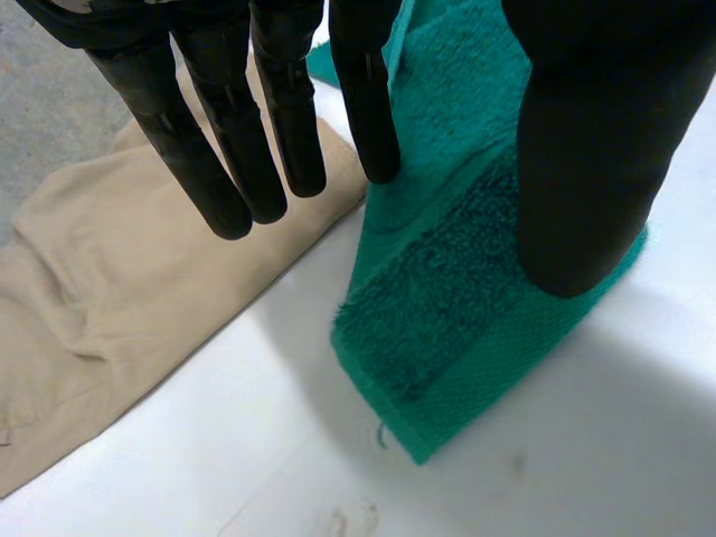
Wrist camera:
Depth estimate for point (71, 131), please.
About 20.3 inches from the camera.

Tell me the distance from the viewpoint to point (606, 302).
It's about 5.8 inches away.

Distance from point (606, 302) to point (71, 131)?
I get 23.3 inches.

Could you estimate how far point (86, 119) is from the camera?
About 20.5 inches.

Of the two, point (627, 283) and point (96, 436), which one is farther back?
point (96, 436)

